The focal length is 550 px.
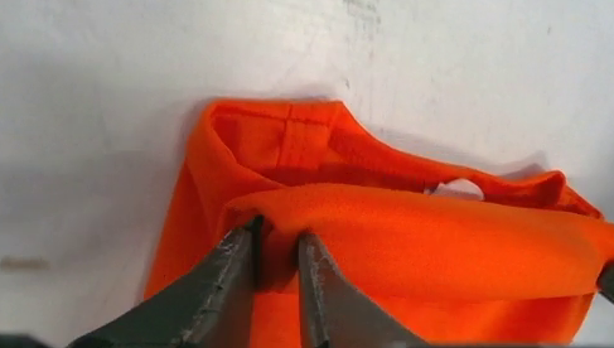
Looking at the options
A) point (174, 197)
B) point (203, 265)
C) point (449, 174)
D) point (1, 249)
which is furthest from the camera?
point (449, 174)

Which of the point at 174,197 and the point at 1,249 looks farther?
the point at 174,197

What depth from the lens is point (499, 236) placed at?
0.212m

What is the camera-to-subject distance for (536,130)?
25.9 cm

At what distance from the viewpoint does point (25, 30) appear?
12.8 cm

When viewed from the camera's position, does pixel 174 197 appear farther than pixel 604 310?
No

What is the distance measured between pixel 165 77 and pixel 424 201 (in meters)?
0.098

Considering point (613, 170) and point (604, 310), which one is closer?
point (613, 170)

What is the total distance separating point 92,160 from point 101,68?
25 millimetres

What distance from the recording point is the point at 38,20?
129 millimetres

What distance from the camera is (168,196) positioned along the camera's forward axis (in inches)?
6.42

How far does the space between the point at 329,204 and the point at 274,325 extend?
45 mm

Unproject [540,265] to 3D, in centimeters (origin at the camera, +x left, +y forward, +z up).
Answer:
(-9.9, 23.3, -3.9)

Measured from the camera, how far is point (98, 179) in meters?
0.150

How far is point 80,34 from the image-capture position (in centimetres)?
13.5

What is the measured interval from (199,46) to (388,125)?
0.267 feet

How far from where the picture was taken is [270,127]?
0.171 meters

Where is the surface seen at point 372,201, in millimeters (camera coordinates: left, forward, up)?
(-21, 175, -9)

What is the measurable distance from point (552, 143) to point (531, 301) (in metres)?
0.081

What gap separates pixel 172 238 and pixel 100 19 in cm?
6.6

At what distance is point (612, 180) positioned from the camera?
0.320 metres

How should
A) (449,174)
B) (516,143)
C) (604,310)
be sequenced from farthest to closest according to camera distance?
(604,310)
(516,143)
(449,174)

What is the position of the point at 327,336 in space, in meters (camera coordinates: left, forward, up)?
(-0.003, 0.079, -0.023)
